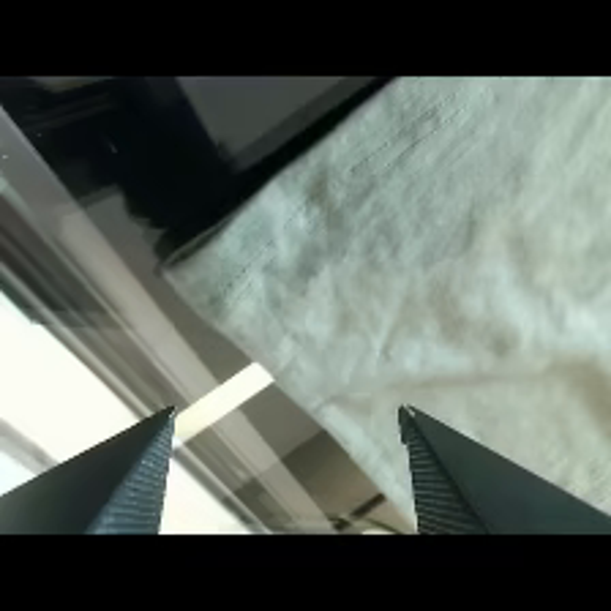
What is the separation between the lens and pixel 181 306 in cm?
18.2

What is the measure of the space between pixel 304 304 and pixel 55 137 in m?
0.09

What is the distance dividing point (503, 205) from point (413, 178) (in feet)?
0.13

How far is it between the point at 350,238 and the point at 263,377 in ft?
0.17

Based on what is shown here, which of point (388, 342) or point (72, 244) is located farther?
point (388, 342)

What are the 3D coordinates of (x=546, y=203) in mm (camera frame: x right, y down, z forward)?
(89, -39, 222)

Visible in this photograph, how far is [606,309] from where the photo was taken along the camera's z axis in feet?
0.89

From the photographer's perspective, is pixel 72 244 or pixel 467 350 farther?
pixel 467 350

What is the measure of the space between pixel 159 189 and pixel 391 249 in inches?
3.06

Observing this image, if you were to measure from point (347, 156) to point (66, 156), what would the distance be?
7.4cm

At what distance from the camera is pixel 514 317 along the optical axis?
0.24m

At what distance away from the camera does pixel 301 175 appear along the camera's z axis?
17.6 cm

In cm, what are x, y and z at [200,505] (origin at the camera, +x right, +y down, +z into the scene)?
(-3.0, 6.8, 23.4)

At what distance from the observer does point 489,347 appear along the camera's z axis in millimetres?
248

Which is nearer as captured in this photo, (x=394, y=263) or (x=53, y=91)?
(x=53, y=91)

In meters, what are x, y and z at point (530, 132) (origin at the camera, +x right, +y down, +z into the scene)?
(0.075, -0.057, 0.201)

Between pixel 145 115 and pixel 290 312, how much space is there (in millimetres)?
74

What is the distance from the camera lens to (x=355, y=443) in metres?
0.25

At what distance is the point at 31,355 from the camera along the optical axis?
0.559 ft

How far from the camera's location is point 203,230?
171 mm

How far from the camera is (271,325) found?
197mm
